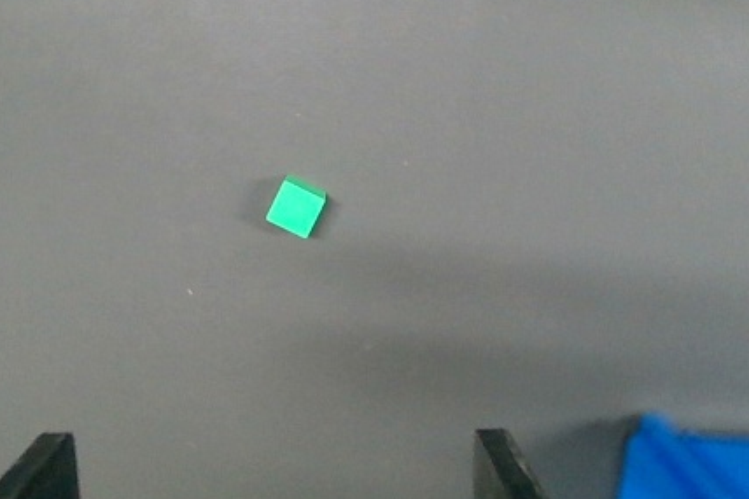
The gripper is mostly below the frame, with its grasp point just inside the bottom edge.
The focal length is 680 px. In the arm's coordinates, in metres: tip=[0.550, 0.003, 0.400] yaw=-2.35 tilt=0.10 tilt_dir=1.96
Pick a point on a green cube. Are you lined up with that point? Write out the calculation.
Green cube: at (298, 207)
Spot straight below the gripper: (327, 205)
Gap right in the image ≈ -0.022 m
Gap up in the image ≈ 0.005 m
Image right, in the arm's axes = (cos(yaw), sin(yaw)) = (cos(-2.35), sin(-2.35)) = (-0.703, -0.711)
Image up, in the arm's axes = (-sin(yaw), cos(yaw)) = (0.711, -0.703)
Move = gap right * image right + gap up * image up = -0.022 * (-0.703, -0.711) + 0.005 * (0.711, -0.703) = (0.019, 0.012) m
New position = tip + move = (0.550, 0.003) + (0.019, 0.012) = (0.569, 0.015) m
Distance to move = sqrt(0.019^2 + 0.012^2) = 0.022 m
Lined up (within 0.02 m)? 0.022 >= 0.02, so no
